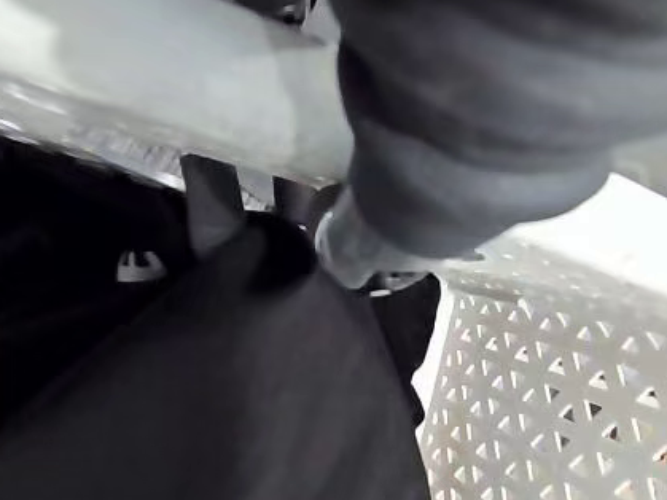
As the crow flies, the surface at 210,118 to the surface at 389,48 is 40 millimetres.
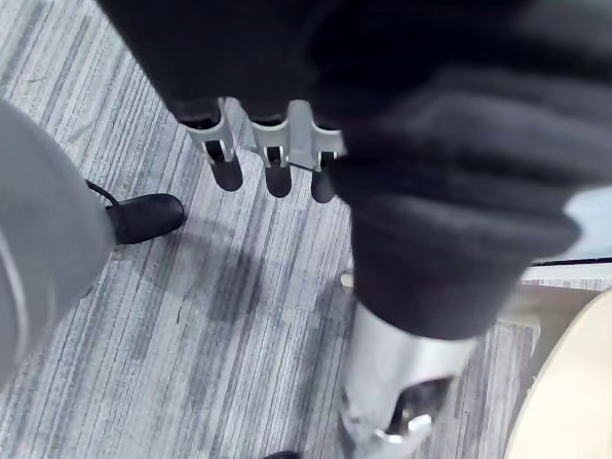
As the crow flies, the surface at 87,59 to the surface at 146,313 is 422 millimetres.
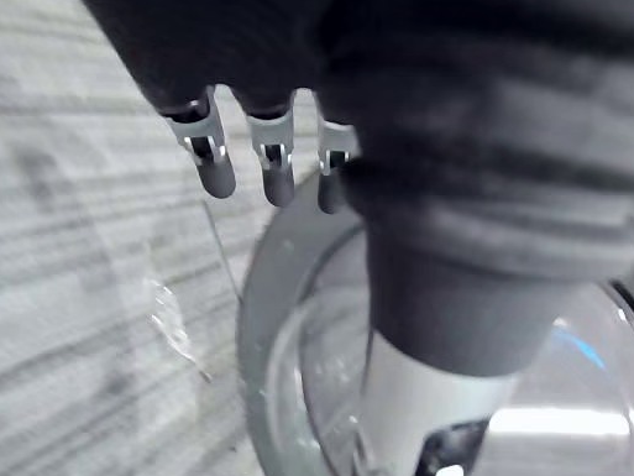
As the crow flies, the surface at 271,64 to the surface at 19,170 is 546 millimetres.
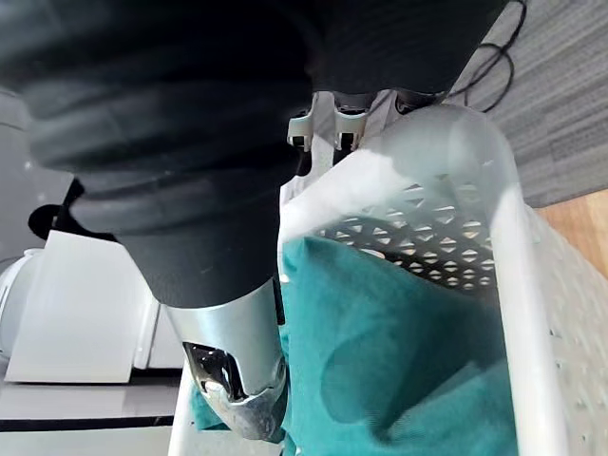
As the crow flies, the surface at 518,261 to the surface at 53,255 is 546 millimetres.
